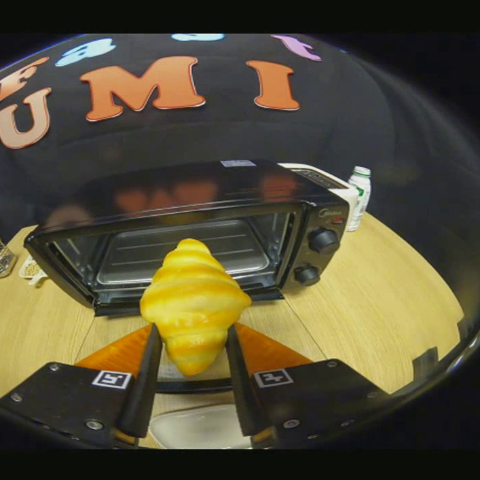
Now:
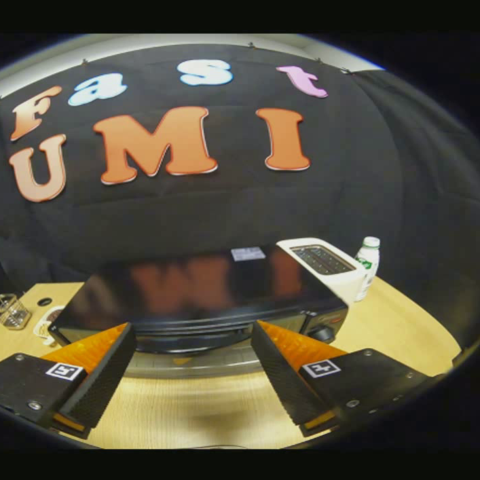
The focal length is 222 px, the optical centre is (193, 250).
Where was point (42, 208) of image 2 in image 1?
[24, 154]
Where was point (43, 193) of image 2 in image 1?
[25, 139]
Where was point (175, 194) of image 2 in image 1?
[162, 126]
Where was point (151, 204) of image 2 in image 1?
[137, 136]
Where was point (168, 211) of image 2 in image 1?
[155, 143]
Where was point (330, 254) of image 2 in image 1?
[322, 177]
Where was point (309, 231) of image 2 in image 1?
[299, 160]
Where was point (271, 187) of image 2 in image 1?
[260, 122]
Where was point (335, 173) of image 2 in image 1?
[325, 114]
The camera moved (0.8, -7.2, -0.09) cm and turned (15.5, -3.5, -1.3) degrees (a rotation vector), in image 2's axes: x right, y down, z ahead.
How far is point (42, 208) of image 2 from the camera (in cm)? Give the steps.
Match in image 1: (24, 154)
Lens distortion: too large to triangulate
Depth ≈ 79.8 cm
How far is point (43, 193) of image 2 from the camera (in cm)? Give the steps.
Match in image 1: (25, 139)
Lens distortion: too large to triangulate
Depth ≈ 76.5 cm
